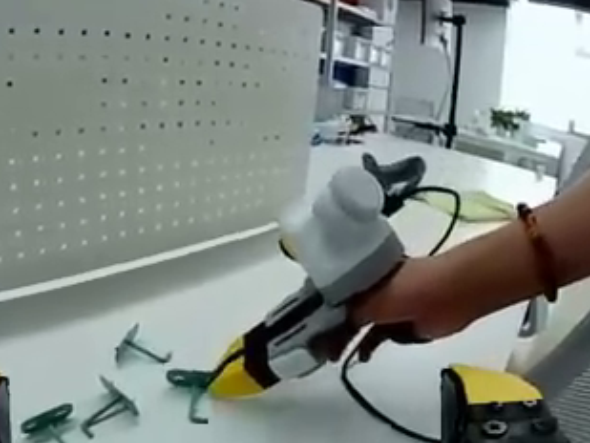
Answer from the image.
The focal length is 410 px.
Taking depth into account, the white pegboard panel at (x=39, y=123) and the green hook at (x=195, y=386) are 28.9 cm apart.
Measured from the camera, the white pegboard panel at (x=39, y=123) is 32.8 cm away.
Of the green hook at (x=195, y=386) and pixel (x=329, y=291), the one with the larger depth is the green hook at (x=195, y=386).
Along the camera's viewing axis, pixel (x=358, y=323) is 27.2 cm out.
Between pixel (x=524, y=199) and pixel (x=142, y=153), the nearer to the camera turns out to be pixel (x=142, y=153).
